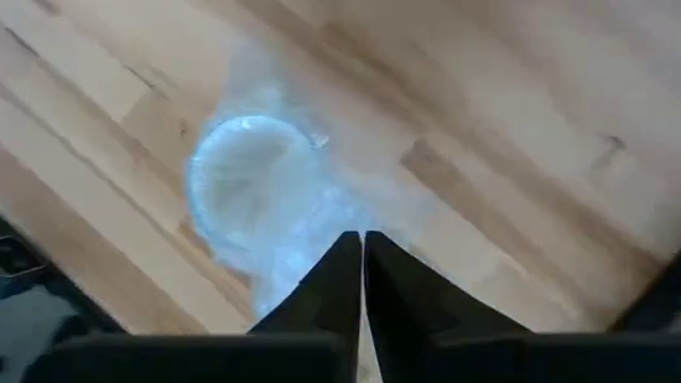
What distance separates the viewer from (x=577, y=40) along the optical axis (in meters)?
0.335

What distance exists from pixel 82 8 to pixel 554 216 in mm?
457

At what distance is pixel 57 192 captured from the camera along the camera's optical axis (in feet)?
1.182

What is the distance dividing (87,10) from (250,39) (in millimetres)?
158

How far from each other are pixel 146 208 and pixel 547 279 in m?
0.352

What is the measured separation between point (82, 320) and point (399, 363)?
386mm

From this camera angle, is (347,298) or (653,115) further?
(653,115)

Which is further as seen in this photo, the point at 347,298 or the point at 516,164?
the point at 516,164

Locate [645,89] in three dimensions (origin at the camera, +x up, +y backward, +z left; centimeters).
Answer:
(8.3, -33.3, -25.0)

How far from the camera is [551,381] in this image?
0.036 meters

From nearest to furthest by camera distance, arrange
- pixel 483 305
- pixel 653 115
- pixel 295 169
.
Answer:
pixel 483 305 < pixel 295 169 < pixel 653 115

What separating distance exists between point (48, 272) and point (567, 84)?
48.3 cm

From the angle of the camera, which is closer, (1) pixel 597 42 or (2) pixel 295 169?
(2) pixel 295 169

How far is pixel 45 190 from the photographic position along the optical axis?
361 mm

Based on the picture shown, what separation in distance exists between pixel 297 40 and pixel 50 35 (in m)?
0.234

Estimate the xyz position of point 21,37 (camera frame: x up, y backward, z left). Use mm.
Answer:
(144, -360, 299)

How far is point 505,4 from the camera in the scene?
0.337 metres

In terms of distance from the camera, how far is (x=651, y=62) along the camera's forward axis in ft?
1.090

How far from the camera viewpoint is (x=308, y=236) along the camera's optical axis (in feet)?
0.819

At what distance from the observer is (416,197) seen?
1.128ft

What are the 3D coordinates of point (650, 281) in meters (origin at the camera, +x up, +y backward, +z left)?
(-0.074, -0.335, -0.253)

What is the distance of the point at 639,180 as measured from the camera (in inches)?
13.17

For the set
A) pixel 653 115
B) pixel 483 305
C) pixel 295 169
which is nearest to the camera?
pixel 483 305
